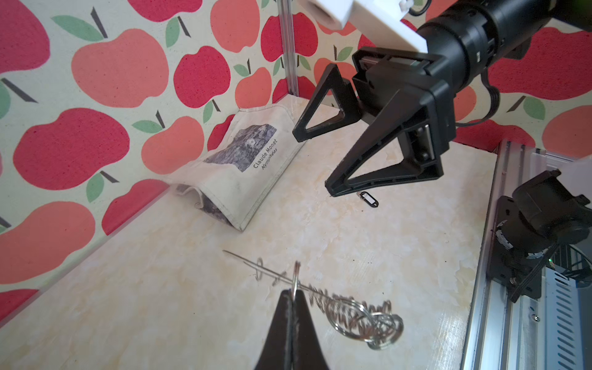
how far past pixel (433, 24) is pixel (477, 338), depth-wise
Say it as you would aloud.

seventeen centimetres

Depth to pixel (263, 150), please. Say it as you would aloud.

fifty-four centimetres

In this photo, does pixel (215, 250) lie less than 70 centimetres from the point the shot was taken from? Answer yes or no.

yes

